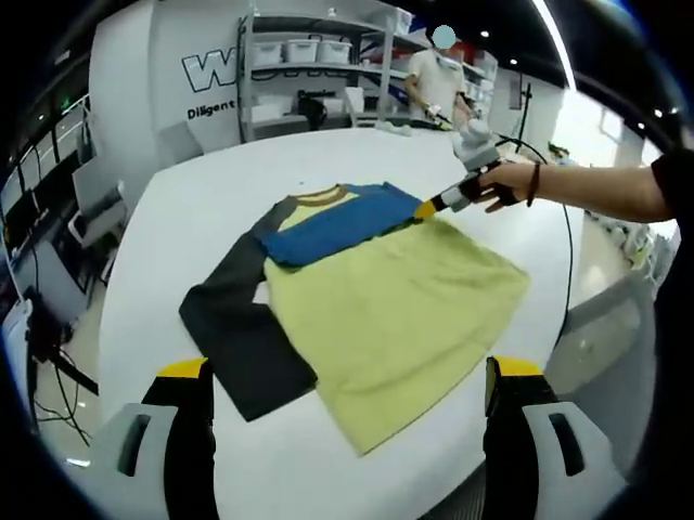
camera to the standing person seen at (434, 76) distance pls
1151 millimeters
Find out if the dark grey sleeve seen at (244, 337) is farther than 100 millimeters from the camera
True or false?
true
Depth check: is the spot at pixel (275, 69) in front of the white table seen at (194, 206) from the camera's point of view? True or false?
false
Is the blue sleeve seen at (336, 222) at less than 300 millimeters from the camera? True or false?
false
From the viewpoint of this shot, is the spot at pixel (344, 263) under 140 millimeters away? True or false?
false
From the camera, how far is the brown collar seen at (320, 197)?
467 millimeters
